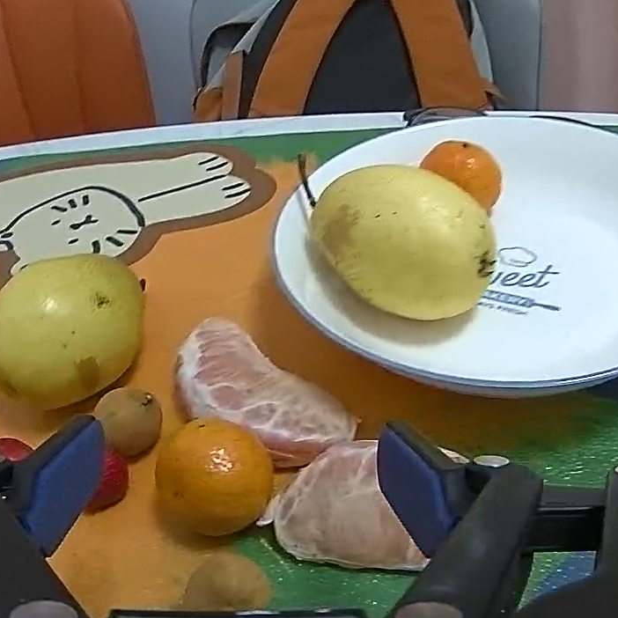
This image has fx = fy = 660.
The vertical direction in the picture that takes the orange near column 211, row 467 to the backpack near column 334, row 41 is up.
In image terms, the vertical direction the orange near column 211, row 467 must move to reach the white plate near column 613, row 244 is up.
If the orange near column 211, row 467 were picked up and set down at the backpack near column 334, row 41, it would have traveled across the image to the right.
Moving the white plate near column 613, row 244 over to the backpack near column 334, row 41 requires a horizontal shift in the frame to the left.
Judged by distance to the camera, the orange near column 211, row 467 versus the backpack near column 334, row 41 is closer.
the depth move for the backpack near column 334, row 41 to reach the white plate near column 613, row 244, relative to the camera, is closer
